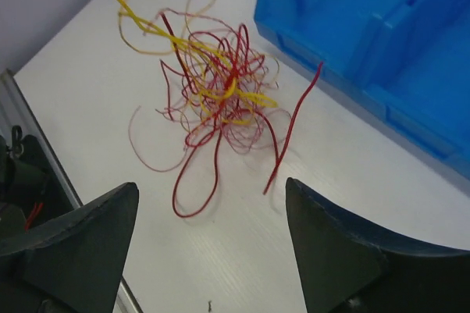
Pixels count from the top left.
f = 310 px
Is the gripper going to be short of the blue plastic bin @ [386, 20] even after moving 30 centimetres in the direction it points?
(A) No (B) Yes
A

Q: lateral offset of the blue plastic bin from the end effector's fingertips.
(A) 15 centimetres right (B) 15 centimetres left
A

